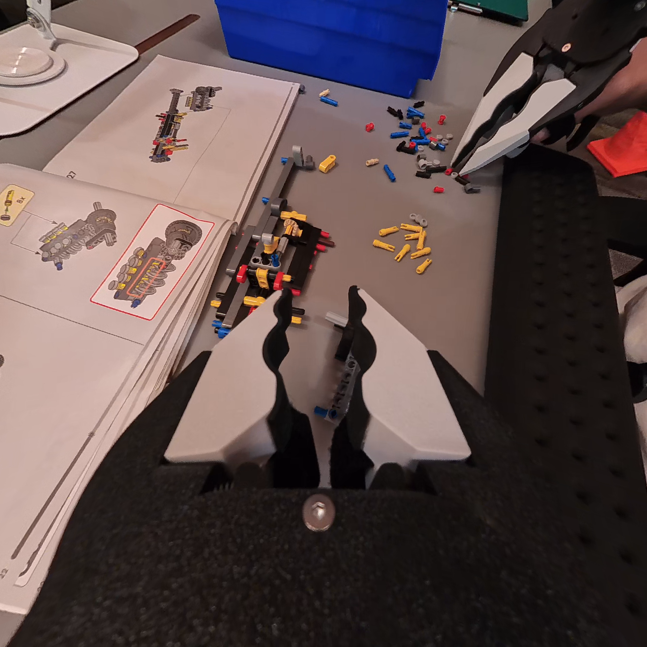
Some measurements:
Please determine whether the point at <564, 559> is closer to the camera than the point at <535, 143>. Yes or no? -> Yes
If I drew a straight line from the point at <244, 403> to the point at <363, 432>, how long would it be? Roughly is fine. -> Approximately 3 cm
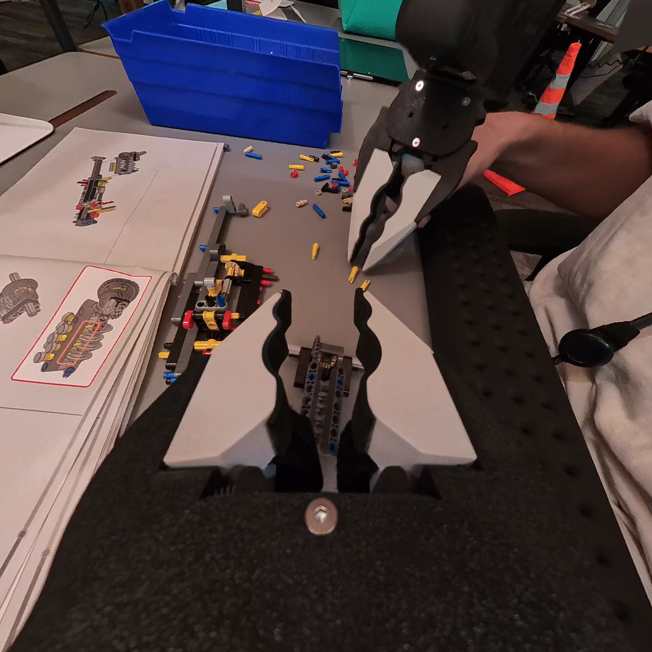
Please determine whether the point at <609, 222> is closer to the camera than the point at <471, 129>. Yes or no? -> No
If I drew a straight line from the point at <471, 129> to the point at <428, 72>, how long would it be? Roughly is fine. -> Approximately 6 cm
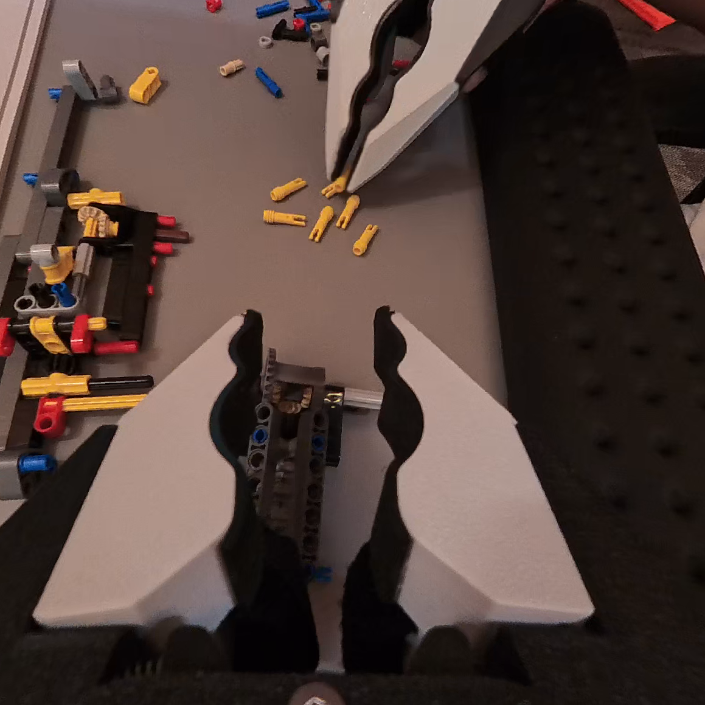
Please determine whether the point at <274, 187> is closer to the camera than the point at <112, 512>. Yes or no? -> No
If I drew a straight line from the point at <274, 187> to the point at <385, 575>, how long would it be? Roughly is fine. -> Approximately 19 cm
